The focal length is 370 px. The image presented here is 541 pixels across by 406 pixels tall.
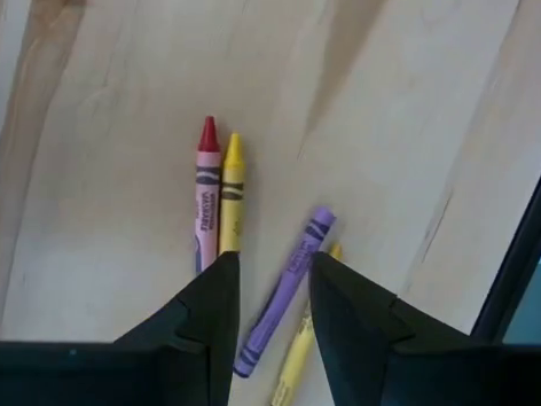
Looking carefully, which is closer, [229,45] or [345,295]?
[345,295]

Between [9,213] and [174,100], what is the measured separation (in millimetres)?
69

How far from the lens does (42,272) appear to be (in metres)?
0.129

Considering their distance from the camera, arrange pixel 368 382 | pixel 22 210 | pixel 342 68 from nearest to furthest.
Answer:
pixel 368 382 < pixel 22 210 < pixel 342 68

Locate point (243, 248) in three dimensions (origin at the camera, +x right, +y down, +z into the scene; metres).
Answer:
(-0.011, 0.018, 0.149)

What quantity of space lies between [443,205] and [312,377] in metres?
0.099

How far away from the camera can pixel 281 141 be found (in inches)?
5.68

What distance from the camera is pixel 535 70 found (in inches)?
6.74

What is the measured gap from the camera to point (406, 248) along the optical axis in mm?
172

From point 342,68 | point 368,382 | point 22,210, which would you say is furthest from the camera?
point 342,68

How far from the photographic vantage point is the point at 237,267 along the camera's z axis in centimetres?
9.4

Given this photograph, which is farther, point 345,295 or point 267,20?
point 267,20

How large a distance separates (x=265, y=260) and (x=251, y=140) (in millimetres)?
49

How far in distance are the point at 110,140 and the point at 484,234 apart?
0.172 meters

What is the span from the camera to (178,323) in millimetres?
63

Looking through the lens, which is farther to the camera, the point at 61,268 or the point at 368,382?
the point at 61,268

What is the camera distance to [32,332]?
13.2cm

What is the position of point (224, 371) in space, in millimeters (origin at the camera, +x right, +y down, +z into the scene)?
(-9, 32, 71)

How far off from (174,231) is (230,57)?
0.067 metres

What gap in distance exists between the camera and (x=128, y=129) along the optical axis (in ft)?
0.417

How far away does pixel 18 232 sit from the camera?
0.123 m

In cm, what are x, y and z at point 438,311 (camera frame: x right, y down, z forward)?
(8.2, 5.3, 18.6)

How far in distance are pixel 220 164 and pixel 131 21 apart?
57mm
